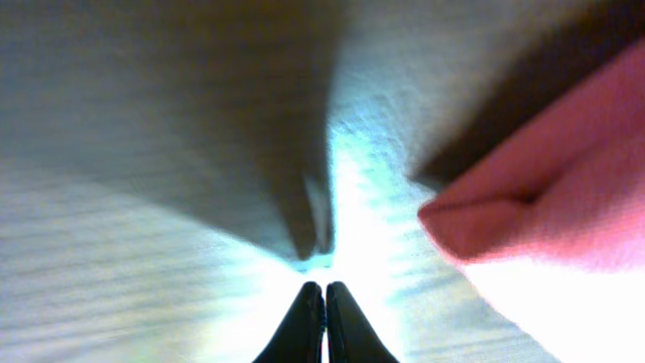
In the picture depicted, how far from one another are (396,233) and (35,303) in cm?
10.4

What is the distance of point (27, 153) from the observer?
0.061 metres

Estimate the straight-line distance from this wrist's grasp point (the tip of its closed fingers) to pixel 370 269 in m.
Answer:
0.019

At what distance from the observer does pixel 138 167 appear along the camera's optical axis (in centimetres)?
6.7

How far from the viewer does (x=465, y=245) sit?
0.295 feet

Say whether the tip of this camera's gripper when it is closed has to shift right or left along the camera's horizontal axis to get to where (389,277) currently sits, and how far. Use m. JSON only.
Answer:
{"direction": "right", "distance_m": 0.022}

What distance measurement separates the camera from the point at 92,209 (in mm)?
72

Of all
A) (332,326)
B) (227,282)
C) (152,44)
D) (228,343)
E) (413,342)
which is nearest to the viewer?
(152,44)

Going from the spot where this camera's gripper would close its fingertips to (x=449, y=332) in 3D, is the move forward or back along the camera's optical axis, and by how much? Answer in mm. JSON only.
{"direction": "forward", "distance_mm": 53}

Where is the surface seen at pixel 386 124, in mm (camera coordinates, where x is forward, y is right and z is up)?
(69, 13, 12)

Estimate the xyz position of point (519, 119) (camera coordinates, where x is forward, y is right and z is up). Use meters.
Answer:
(0.073, 0.044, 0.014)

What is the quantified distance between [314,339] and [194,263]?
1.64 inches

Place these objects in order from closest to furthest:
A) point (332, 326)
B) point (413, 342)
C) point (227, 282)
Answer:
point (332, 326)
point (227, 282)
point (413, 342)

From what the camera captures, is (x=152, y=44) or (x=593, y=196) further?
(x=593, y=196)

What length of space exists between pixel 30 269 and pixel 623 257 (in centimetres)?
15.4

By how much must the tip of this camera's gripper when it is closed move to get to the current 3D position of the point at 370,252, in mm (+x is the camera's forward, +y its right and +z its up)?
(3, 15, 13)

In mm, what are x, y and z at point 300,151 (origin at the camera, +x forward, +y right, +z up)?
(70, -5, 6)

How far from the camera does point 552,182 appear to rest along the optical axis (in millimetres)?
90

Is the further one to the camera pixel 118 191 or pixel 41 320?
pixel 41 320

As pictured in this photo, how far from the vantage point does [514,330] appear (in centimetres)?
15.9

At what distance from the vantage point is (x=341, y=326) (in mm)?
68

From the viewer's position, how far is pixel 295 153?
7.0 centimetres

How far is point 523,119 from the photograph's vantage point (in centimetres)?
7.4

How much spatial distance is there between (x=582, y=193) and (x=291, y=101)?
7.9 cm

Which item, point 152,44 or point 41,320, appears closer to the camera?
point 152,44

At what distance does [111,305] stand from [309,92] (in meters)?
0.089

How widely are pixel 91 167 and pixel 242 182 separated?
30 mm
